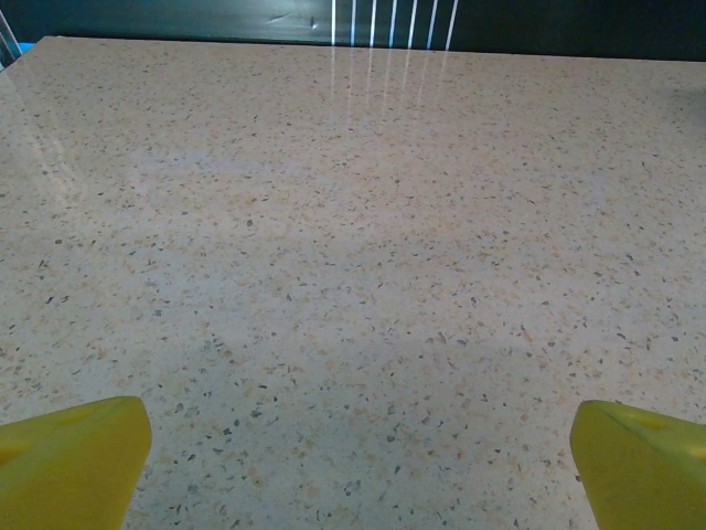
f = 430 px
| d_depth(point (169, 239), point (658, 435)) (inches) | 6.2 |
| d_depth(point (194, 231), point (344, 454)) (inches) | 2.9 |
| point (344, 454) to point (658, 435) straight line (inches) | 4.4 |
